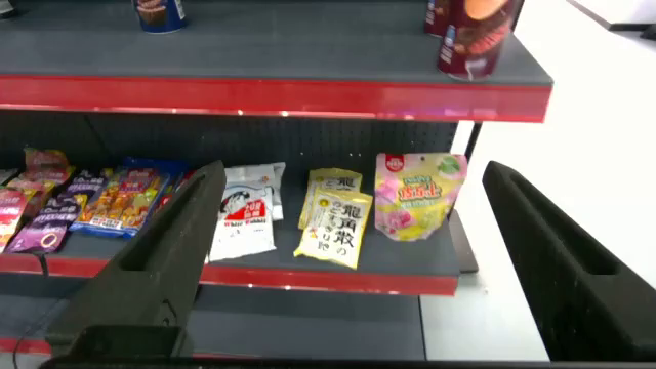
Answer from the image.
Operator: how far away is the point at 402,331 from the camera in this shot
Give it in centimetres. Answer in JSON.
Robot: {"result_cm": 100.7}
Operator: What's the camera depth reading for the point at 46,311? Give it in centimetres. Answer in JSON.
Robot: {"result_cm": 103.9}
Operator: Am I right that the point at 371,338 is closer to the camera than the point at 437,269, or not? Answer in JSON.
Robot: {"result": false}
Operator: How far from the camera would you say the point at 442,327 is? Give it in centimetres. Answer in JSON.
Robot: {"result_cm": 111.5}
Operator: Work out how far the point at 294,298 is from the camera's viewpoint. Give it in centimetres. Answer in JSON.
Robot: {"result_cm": 105.4}
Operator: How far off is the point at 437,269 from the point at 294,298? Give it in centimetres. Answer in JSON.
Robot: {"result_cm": 52.2}
